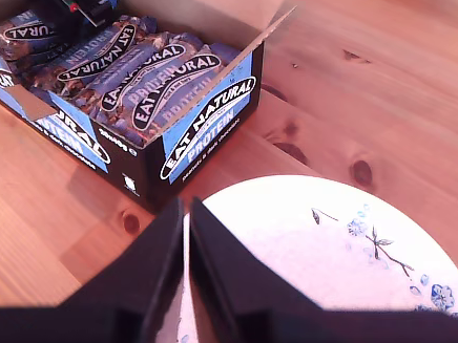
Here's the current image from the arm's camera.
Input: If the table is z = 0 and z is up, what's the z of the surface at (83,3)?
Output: 5 in
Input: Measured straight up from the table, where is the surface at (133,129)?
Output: 3 in
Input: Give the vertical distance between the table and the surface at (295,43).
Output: 0 in
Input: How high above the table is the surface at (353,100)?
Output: 0 in
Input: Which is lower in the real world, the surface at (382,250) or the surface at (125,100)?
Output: the surface at (382,250)
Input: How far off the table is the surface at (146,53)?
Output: 2 in
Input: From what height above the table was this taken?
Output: 13 in
